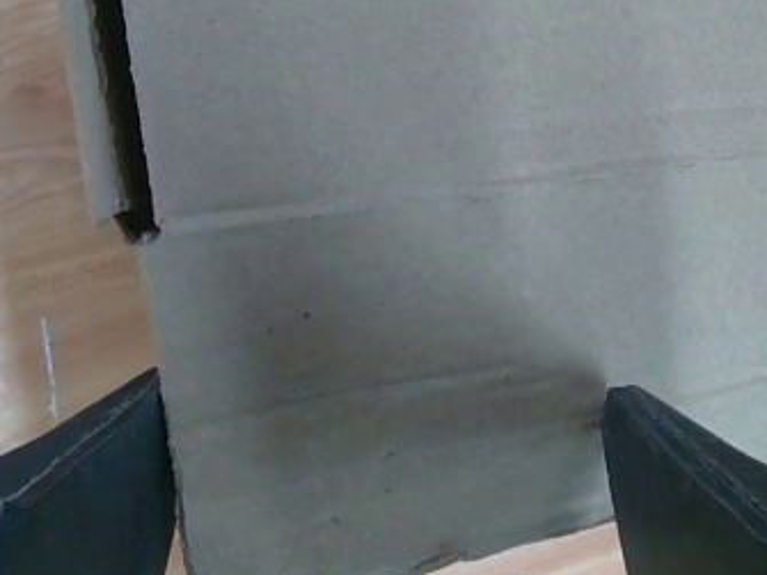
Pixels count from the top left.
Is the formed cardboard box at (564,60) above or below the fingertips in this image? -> above
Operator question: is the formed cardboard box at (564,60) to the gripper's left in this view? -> no
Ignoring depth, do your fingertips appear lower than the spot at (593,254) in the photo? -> yes
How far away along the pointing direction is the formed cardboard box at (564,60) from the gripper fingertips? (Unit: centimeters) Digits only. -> 4.4
